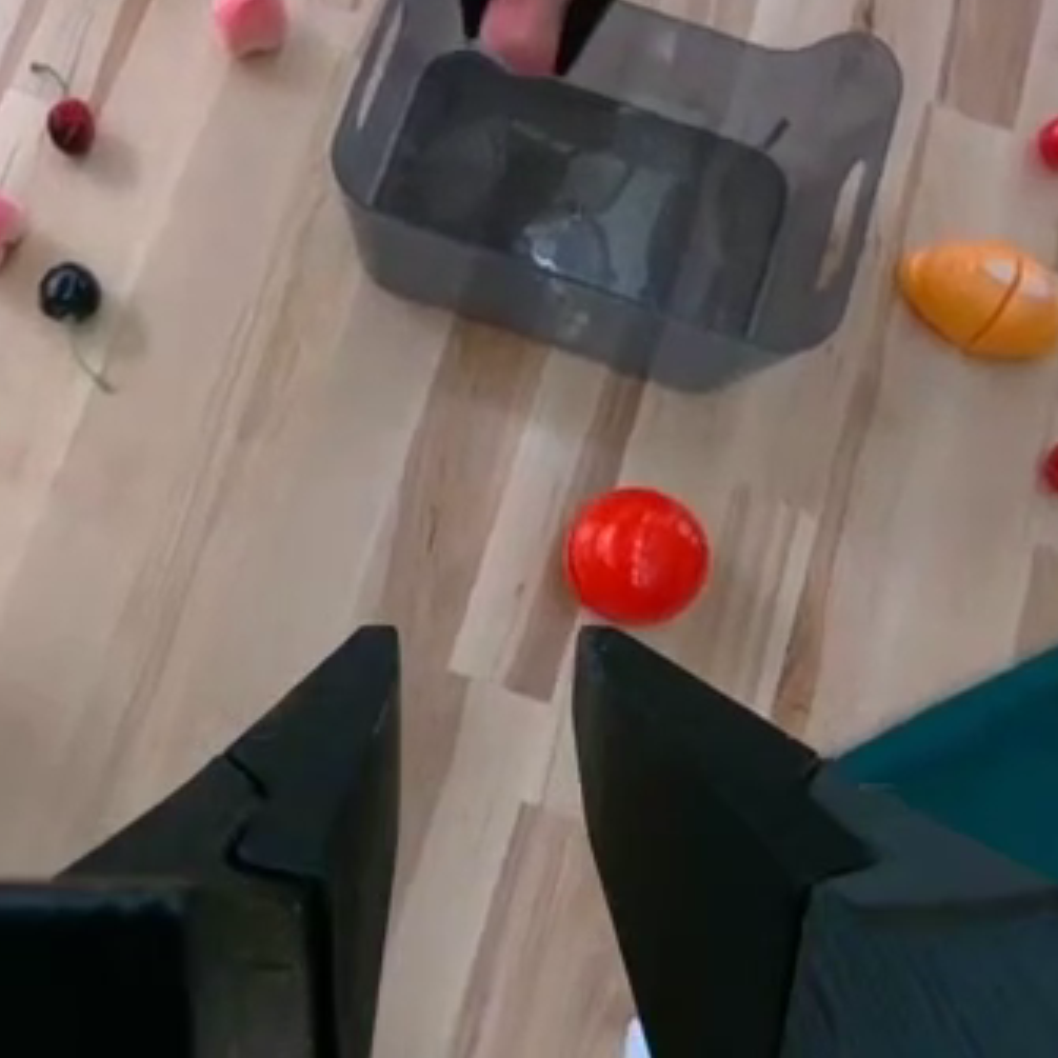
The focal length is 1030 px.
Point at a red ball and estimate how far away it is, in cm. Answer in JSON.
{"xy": [639, 557], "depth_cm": 39.2}
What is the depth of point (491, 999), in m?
0.394
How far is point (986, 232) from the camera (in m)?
0.470
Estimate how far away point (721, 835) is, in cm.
7.0
